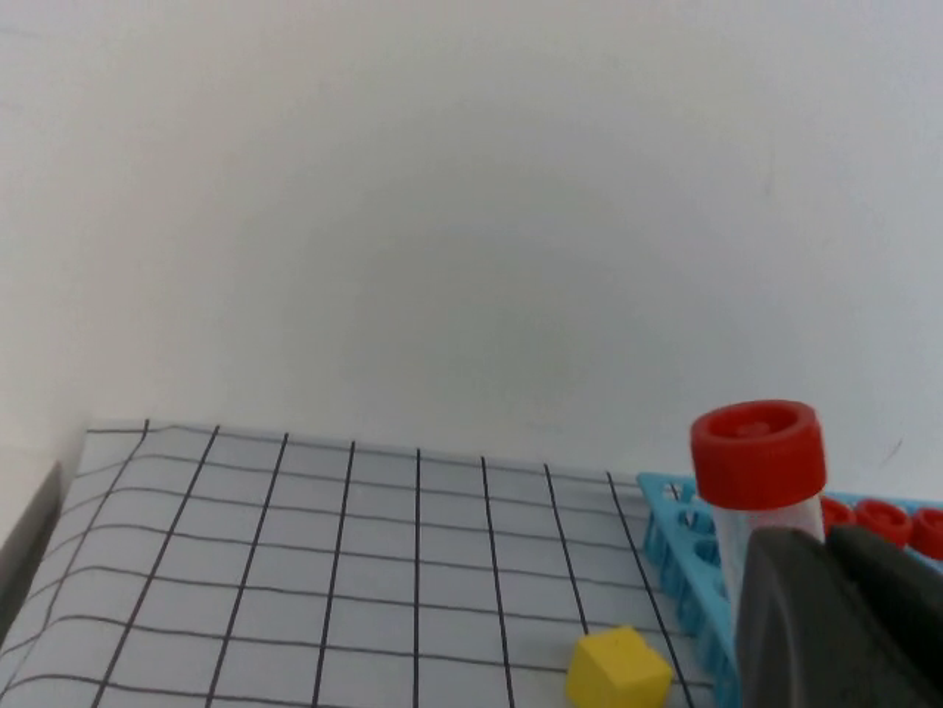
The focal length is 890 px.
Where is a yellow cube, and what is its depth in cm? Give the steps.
Location: (618, 671)
Endpoints: (569, 667), (672, 667)
Apparent size = 672 - 569 = 103 px
Physical size ≈ 5.3 cm
Distance = focal length * physical size / apparent size = 890 * 5.3 / 103 = 45.8 cm
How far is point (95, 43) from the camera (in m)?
0.568
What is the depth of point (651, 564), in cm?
62.4
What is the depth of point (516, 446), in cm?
70.9
